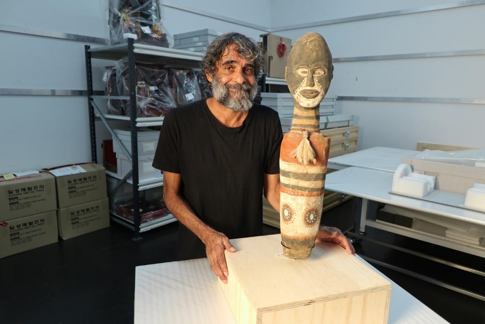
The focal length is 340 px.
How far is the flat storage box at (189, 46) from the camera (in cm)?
311.9
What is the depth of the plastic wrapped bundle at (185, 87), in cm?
297.5
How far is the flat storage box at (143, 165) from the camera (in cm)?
285.7
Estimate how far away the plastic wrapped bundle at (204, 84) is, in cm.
314.1
